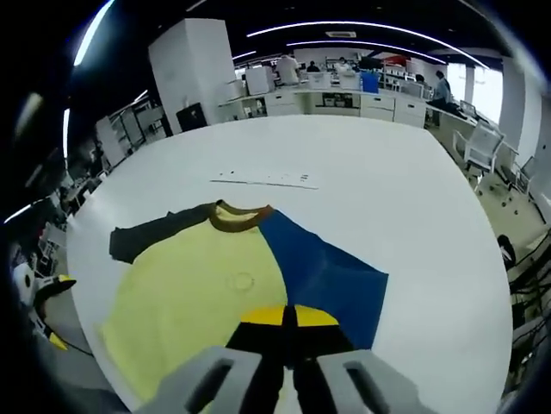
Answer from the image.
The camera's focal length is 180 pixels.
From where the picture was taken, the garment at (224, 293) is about 0.227 m away.
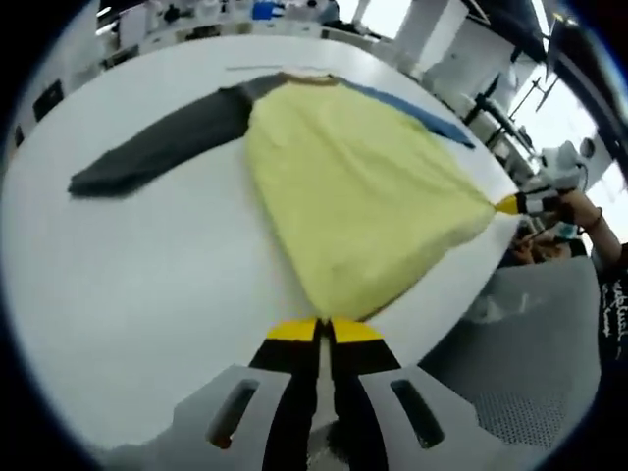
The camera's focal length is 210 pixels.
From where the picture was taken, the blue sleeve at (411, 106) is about 0.418 m away.
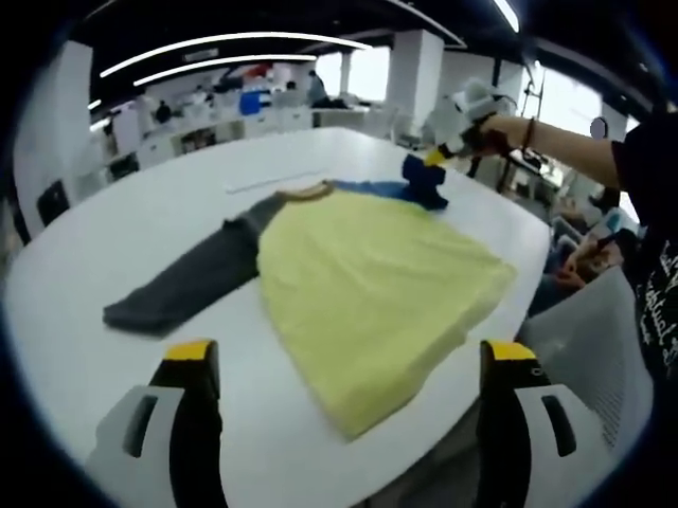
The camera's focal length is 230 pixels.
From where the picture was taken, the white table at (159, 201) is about 0.421 m away.
